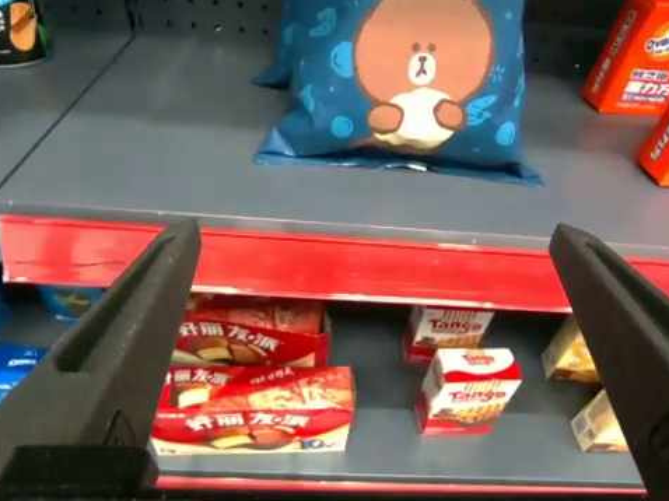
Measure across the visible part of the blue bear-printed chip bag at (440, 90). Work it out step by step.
True size ≈ 15.6 cm
Edges: (290, 90), (524, 90)
Size in pixels = 524 − 290 = 234 px
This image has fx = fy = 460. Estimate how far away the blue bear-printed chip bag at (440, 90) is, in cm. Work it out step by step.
Depth = focal length × true size / size in pixels = 460 × 15.6 / 234 = 30.7 cm
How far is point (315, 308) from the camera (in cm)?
61.5
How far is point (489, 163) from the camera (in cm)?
32.8
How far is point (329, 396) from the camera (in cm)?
53.3
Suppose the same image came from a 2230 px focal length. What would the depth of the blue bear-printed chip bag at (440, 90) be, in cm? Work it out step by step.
Depth = focal length × true size / size in pixels = 2230 × 15.6 / 234 = 148.7 cm
